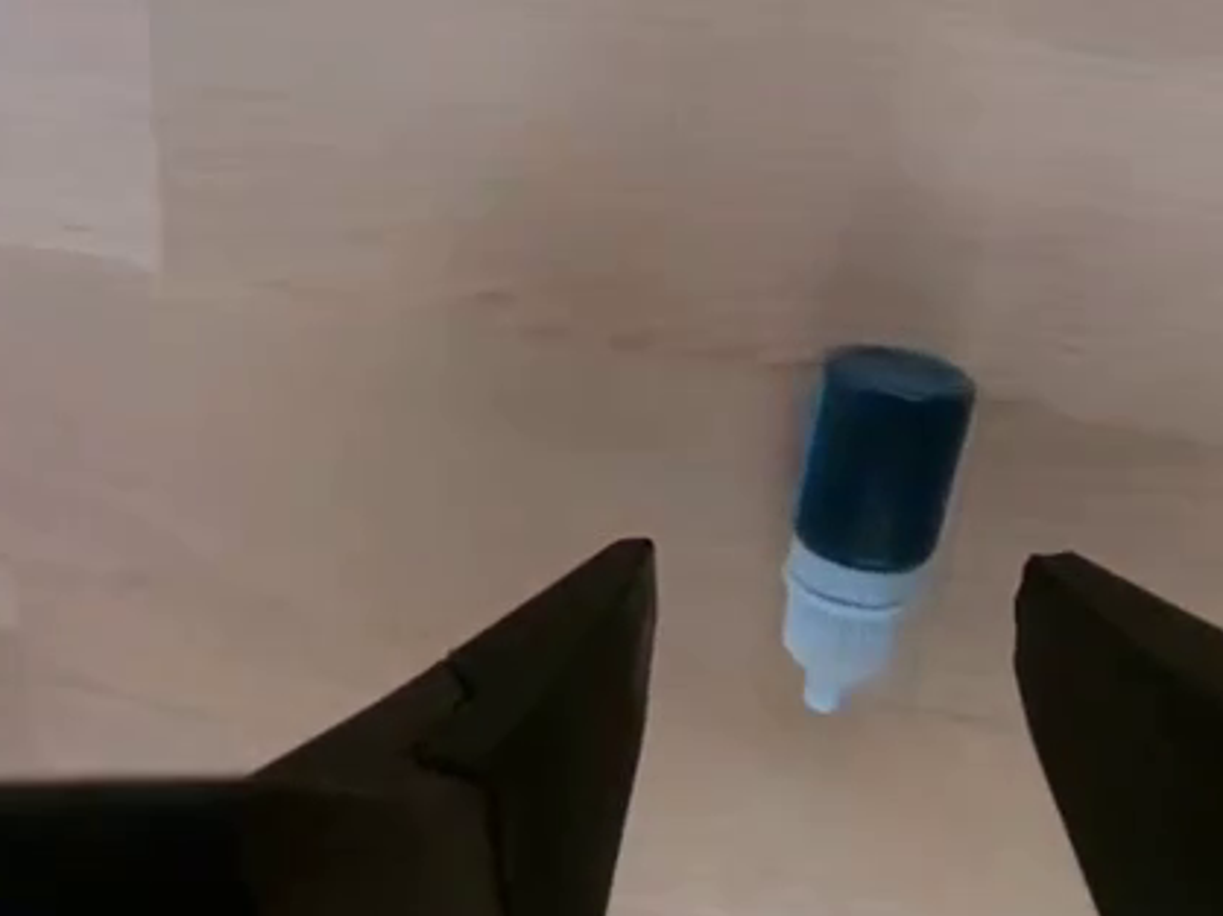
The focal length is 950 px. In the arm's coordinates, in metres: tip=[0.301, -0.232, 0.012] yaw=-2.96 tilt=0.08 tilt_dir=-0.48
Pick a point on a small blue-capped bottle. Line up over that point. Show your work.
Small blue-capped bottle: at (867, 516)
Going straight down, the gripper lands at: (840, 537)
Gap right in the picture ≈ 0.004 m
Gap up in the picture ≈ 0.003 m
Picture right, in the arm's axes = (cos(yaw), sin(yaw)) = (cos(-2.96), sin(-2.96)) = (-0.984, -0.181)
Picture up, in the arm's axes = (-sin(yaw), cos(yaw)) = (0.181, -0.984)
Move = gap right × picture right + gap up × picture up = 0.004 × (-0.984, -0.181) + 0.003 × (0.181, -0.984) = (-0.003, -0.004) m
Target = tip + move = (0.301, -0.232) + (-0.003, -0.004) = (0.298, -0.236) m
Distance to move = √((-0.003)² + (-0.004)²) = 0.005 m
Lined up to begin with (within 0.02 m)? 0.005 < 0.02, so yes
